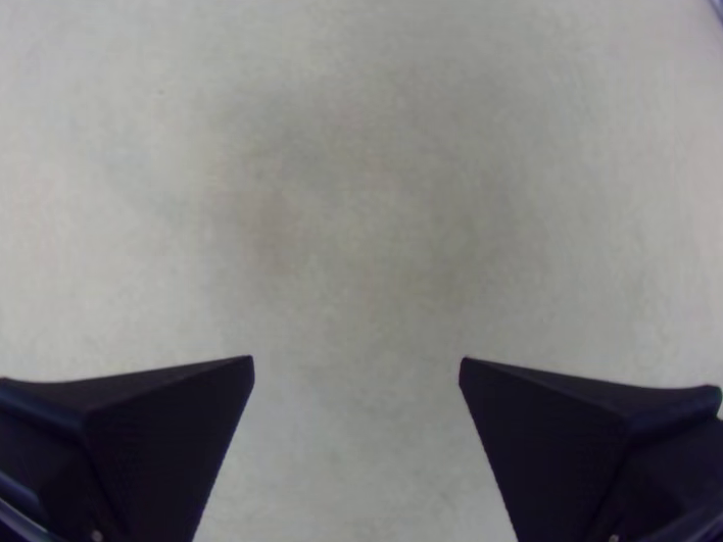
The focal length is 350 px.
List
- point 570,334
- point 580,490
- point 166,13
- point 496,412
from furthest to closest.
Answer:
point 570,334 > point 166,13 > point 496,412 > point 580,490

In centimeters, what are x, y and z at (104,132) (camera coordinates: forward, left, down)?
(13.6, 13.2, -7.3)

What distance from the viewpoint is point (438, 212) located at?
0.517ft

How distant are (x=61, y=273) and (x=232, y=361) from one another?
144 millimetres

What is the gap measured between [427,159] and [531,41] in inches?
3.91

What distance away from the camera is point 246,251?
153 millimetres

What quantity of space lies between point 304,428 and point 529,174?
17.4 cm

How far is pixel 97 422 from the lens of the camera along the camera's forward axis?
0.04 meters

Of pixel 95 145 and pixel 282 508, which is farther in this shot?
pixel 282 508

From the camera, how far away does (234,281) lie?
0.507ft

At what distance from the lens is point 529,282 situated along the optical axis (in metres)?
0.17

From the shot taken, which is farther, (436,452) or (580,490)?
(436,452)

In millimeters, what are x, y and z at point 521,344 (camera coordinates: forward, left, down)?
(173, -86, 39)

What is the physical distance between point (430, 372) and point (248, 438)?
10.4 centimetres

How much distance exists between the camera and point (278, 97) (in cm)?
14.3

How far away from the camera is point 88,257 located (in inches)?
5.71

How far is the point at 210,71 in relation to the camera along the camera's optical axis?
13.8 centimetres

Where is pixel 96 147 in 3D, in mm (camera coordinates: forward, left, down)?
(137, 137, -65)

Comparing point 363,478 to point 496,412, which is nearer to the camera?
point 496,412

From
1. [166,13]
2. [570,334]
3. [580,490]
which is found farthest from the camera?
[570,334]

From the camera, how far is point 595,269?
170mm

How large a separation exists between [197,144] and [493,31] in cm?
16.1

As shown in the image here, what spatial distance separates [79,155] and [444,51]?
0.646 feet
